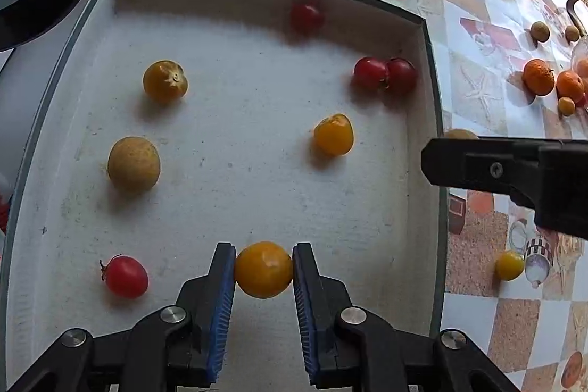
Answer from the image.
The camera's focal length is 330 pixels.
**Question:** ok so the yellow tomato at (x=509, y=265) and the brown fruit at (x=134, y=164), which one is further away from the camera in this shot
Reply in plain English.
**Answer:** The yellow tomato, it's more distant.

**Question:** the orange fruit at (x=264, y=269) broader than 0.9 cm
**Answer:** yes

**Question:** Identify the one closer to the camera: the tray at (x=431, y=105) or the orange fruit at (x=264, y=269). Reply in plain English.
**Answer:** Should be the orange fruit.

